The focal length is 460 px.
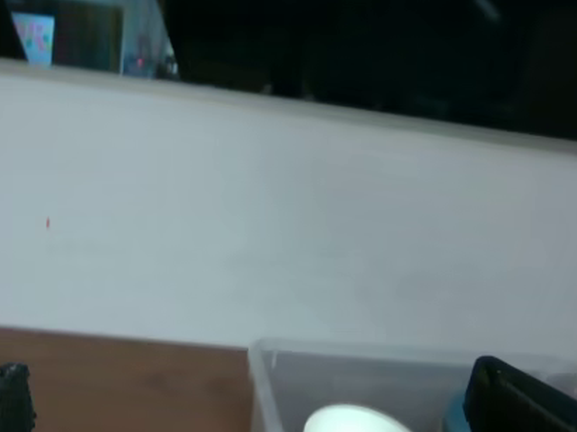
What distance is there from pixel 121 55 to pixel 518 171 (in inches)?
22.55

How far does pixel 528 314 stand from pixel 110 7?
764mm

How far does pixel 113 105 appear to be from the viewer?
56.7cm

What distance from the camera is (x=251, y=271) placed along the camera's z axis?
25.97 inches

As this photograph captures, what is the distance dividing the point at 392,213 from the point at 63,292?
48.5cm

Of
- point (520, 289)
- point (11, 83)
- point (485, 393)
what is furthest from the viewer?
point (520, 289)

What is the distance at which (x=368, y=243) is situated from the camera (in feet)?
2.22

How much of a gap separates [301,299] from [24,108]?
46.1cm

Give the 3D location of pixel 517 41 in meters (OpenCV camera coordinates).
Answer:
(0.306, -0.235, 0.648)

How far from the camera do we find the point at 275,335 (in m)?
0.70

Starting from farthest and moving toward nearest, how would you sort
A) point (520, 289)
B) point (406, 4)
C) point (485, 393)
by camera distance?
point (520, 289)
point (406, 4)
point (485, 393)

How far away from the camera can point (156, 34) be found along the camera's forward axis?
569 millimetres

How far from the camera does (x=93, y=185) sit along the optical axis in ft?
1.93

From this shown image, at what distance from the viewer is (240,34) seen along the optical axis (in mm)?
586

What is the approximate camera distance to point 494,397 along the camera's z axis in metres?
0.08

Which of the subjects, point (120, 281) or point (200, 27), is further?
point (120, 281)

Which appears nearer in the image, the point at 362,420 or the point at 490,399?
the point at 490,399

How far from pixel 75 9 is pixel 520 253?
0.71 meters

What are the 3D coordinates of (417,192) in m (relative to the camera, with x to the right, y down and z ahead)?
(0.181, -0.033, 0.669)

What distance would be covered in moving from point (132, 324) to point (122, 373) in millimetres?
96

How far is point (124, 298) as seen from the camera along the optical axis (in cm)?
64.0

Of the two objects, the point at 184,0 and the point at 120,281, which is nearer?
the point at 184,0

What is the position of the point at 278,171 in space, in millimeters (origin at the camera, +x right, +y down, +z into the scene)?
(-15, -60, 626)
